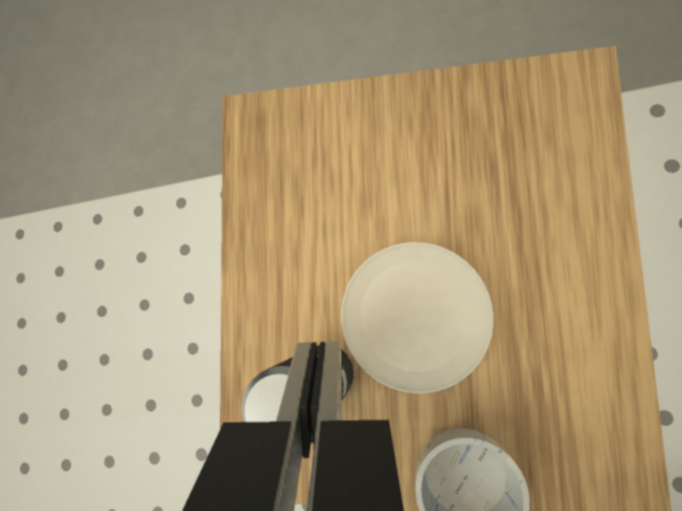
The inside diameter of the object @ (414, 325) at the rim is 13.1 centimeters.
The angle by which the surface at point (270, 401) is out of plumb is 90 deg.
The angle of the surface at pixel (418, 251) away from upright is 61 deg.
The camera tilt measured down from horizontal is 78 deg.
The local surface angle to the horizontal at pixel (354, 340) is 29 deg.
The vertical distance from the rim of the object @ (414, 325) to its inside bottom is 0.9 centimeters.
